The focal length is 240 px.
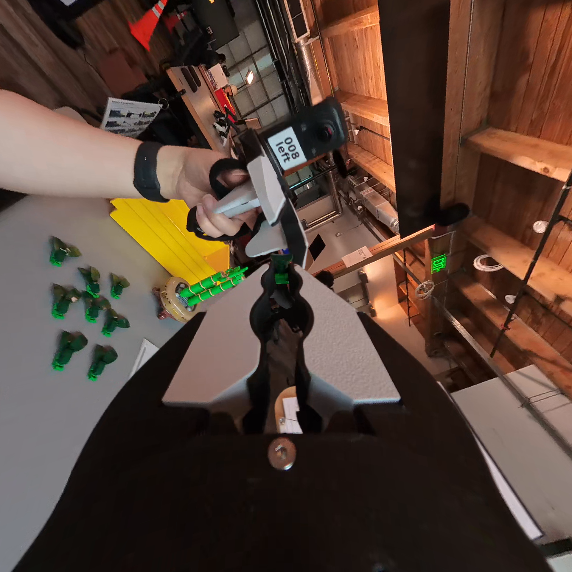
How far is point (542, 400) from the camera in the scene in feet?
11.273

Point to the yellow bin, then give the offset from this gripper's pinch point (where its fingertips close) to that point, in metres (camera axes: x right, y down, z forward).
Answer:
(161, 229), offset (-0.263, -0.107, 0.355)

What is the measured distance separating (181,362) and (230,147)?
2.388 meters

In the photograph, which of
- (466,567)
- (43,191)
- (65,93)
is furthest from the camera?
(65,93)

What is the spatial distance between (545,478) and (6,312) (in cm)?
506.8

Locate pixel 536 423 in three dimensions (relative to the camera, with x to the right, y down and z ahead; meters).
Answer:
(3.458, 1.892, 3.310)

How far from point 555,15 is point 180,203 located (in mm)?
3202

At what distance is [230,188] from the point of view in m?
0.224

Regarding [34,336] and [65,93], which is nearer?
[34,336]

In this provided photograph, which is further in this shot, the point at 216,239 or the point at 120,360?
the point at 120,360

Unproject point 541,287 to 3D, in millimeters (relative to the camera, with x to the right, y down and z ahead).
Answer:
(2797, 18, 2631)

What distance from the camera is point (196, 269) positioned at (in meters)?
0.590

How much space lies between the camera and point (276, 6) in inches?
185.39

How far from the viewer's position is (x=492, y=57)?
2348mm

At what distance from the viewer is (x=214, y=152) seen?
0.841 feet

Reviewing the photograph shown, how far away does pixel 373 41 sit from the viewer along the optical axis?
13.130 feet

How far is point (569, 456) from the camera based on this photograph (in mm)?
3003

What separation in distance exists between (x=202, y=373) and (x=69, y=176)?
0.315 metres
